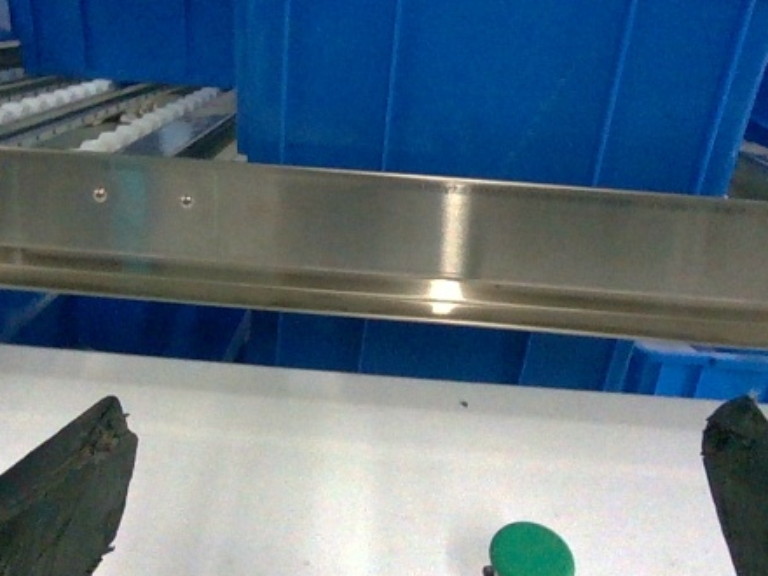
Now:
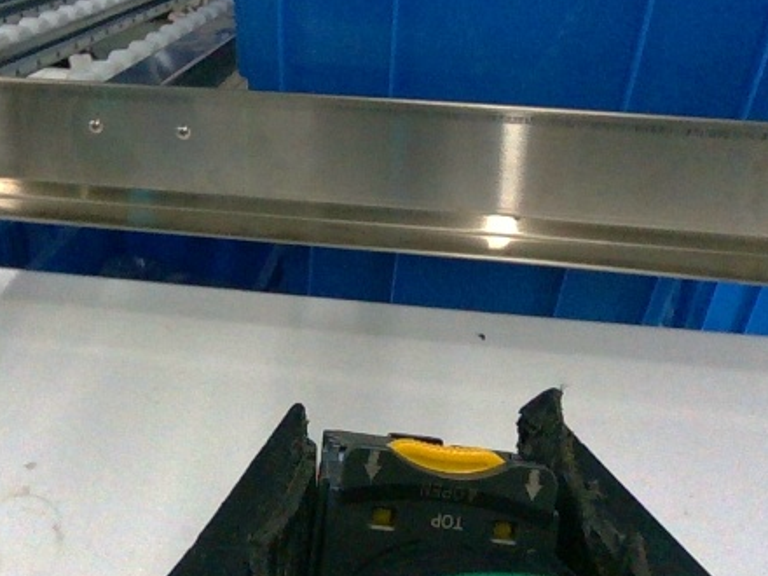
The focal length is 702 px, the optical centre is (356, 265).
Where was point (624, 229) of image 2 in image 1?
[595, 297]
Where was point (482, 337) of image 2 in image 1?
[465, 405]
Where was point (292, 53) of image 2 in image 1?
[292, 132]
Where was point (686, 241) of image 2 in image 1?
[651, 309]
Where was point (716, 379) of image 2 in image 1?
[682, 442]
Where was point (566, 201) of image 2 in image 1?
[544, 271]
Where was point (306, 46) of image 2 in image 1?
[306, 126]
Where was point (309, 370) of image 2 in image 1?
[298, 439]
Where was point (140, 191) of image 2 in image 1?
[137, 260]
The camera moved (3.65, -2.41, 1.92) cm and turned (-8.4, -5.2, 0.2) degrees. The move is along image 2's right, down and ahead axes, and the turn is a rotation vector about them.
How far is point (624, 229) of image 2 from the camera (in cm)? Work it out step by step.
In image 1: (595, 297)
Lens distortion: small
Without the rotation = (595, 297) rotated by (8.4, 5.2, -0.2) degrees = (670, 192)
Parallax in x = 670 - 624 = 46 px
Pixels from centre = 670 - 356 = 314 px
Depth = (focal length × move right - pixels from centre × move ahead) / parallax = (702 × 3.65 - 314 × 1.92) / 46 = (2562.3 - 602.88) / 46 = 1959.42 / 46 = 42.6 cm
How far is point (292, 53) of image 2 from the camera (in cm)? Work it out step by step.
In image 1: (292, 132)
Lens distortion: small
Without the rotation = (292, 132) rotated by (8.4, 5.2, -0.2) degrees = (354, 22)
Parallax in x = 354 - 292 = 62 px
Pixels from centre = 354 - 356 = -2 px
Depth = (focal length × move right - pixels from centre × move ahead) / parallax = (702 × 3.65 - (-2) × 1.92) / 62 = (2562.3 - (-3.84)) / 62 = 2566.14 / 62 = 41.4 cm
